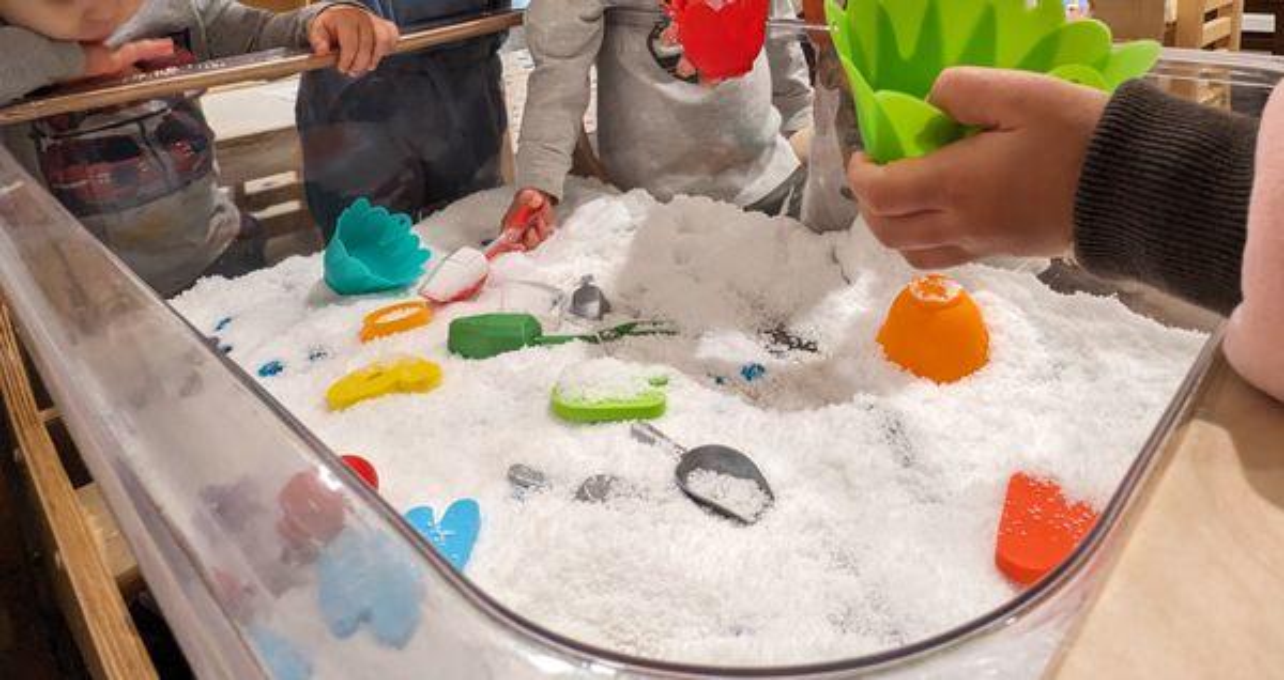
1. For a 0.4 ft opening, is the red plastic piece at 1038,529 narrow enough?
yes
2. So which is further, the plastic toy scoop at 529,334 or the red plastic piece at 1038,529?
The plastic toy scoop is the farther one.
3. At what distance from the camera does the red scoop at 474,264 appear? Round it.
Estimated at 5 ft.
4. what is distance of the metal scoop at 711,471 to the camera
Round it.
It's about 4 ft away.
